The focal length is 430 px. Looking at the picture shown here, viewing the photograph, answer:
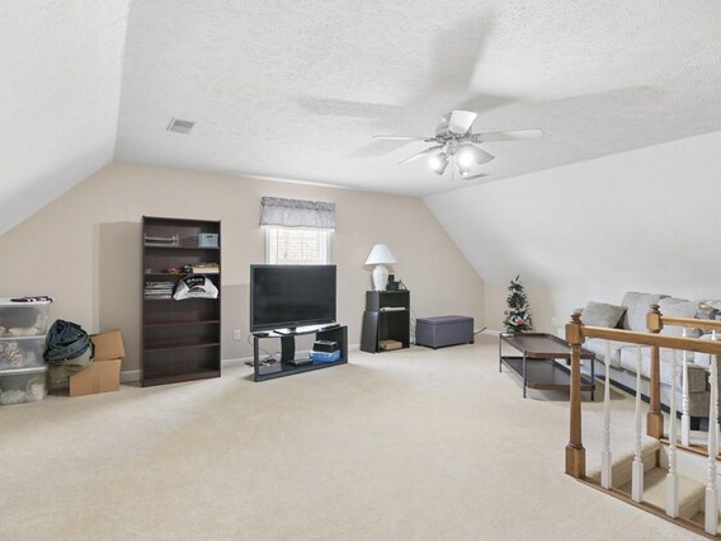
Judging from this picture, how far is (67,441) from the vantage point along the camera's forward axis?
300cm

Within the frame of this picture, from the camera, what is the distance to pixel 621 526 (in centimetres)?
214

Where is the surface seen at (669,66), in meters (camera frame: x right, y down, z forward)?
(1.79, -1.18, 2.53)

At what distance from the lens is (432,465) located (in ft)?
8.91

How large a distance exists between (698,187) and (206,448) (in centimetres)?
486

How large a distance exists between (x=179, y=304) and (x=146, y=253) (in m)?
0.67

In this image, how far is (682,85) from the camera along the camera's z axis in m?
2.78

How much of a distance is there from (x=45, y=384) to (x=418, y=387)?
3.60m

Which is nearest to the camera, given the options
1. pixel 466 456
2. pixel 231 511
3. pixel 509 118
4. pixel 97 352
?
pixel 231 511

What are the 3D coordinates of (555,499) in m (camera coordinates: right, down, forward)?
(1.06, 1.25, 2.36)

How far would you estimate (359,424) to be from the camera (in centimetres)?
338

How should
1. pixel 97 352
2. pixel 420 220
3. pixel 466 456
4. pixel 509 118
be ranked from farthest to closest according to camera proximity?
1. pixel 420 220
2. pixel 97 352
3. pixel 509 118
4. pixel 466 456

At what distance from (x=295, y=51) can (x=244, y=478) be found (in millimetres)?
2470

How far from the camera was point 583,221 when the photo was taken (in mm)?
5443

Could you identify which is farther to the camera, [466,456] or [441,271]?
[441,271]

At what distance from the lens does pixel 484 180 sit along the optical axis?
578 cm

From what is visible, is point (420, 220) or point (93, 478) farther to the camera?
point (420, 220)

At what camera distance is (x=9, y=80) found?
1.75m

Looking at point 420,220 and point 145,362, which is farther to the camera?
point 420,220

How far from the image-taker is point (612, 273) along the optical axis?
19.4 ft

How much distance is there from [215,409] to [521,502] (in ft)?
8.30

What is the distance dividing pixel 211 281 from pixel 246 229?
0.93 m

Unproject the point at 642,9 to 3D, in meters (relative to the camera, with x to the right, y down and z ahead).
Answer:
(1.28, -1.18, 1.97)
